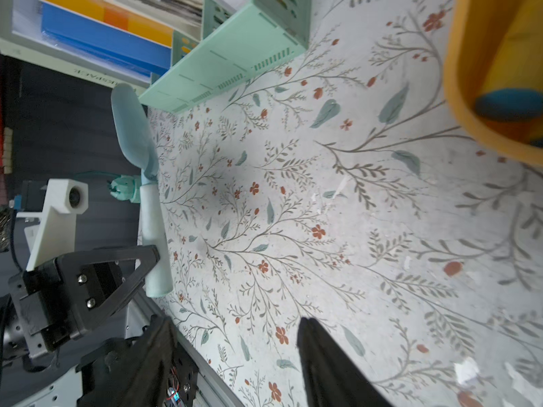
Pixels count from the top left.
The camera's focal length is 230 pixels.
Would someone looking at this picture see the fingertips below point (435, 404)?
No
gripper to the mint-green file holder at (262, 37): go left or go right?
Right
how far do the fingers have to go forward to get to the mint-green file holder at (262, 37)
9.0 inches
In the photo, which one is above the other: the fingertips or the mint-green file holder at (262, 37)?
The mint-green file holder at (262, 37)
